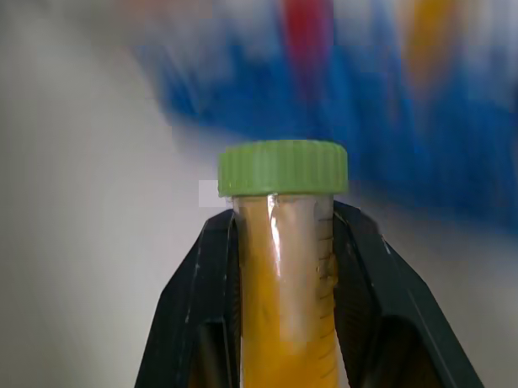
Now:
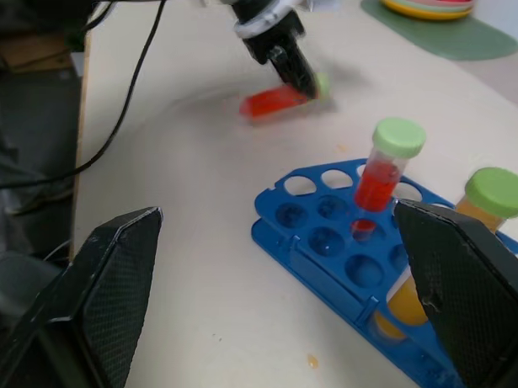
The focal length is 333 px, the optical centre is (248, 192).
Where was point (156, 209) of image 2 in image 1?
on the gripper
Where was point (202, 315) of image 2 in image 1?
[140, 259]
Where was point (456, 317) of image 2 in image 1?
on the gripper
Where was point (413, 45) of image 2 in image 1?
out of view
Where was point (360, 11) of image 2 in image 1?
out of view
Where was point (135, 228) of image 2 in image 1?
on the gripper
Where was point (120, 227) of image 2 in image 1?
on the gripper
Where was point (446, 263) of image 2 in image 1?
on the gripper
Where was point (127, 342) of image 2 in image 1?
on the gripper
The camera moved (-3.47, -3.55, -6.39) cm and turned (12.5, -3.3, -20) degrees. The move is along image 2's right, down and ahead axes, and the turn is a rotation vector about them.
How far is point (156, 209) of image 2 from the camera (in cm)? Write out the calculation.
In image 1: it moves with the camera, so can't triangulate
Estimated depth ≈ 9.5 cm
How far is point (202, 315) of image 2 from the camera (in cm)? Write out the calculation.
In image 1: (140, 259)
Lens distortion: small
Corrected for the turn = (140, 259) rotated by (-12.5, 3.3, 20) degrees = (125, 295)
Shift in x = 125 − 202 = -77 px
Pixels from centre = 125 − 248 = -123 px
Depth = (focal length × move right − pixels from centre × move ahead) / shift = (333 × (-3.47) − (-123) × (-6.39)) / (-77) = (-1155.51 − 785.97) / (-77) = -1941.48 / (-77) = 25.2 cm
